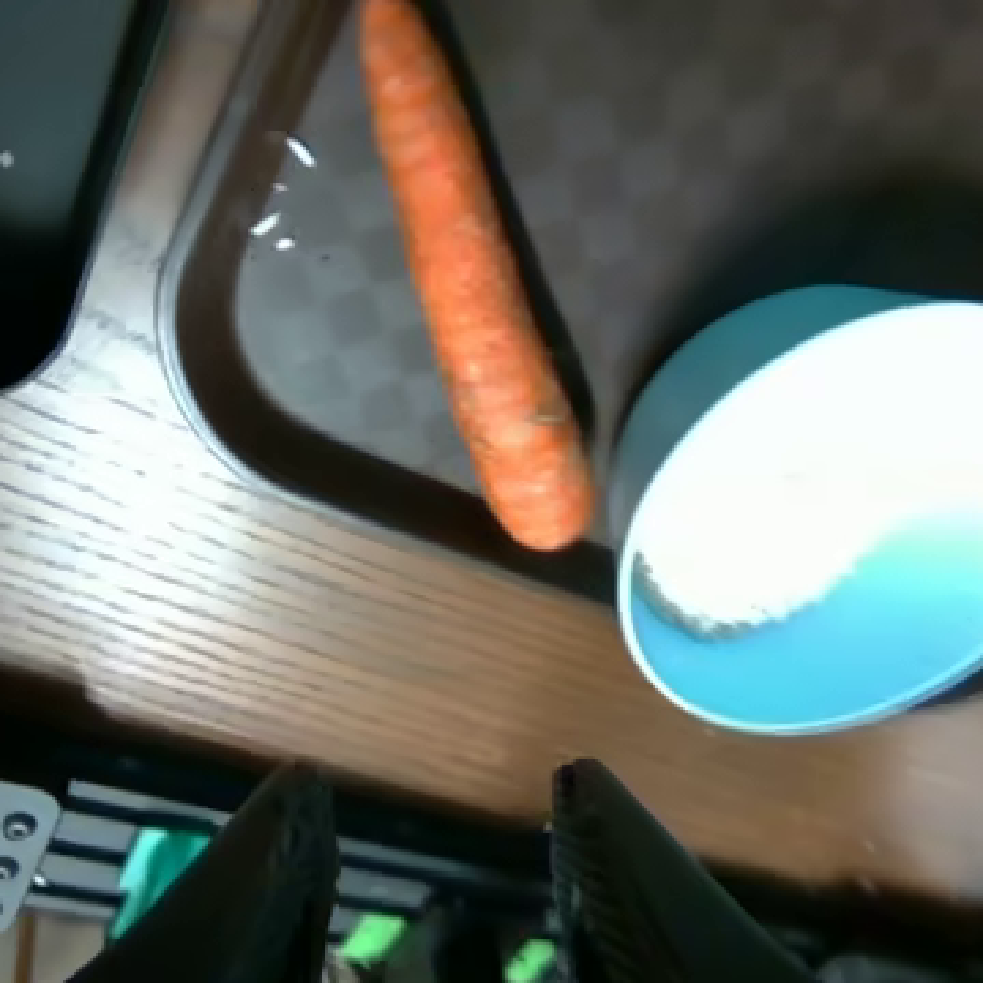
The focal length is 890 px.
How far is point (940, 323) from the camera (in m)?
0.19
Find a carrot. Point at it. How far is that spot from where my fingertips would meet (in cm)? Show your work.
Where the fingertips would meet: pixel (424, 807), depth ≈ 9.5 cm
Carrot: pixel (509, 397), depth ≈ 19.7 cm
Ahead = object depth - fingertip depth = 19.7 - 9.5 = 10.2 cm
Right of the fingertips ≈ 1.8 cm
Down from the fingertips ≈ -5.5 cm
Straight-line distance = √(ahead² + right² + down²) = √(10.2² + 1.8² + (-5.5)²) = 11.7 cm
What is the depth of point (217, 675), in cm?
26.3
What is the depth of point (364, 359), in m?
0.21
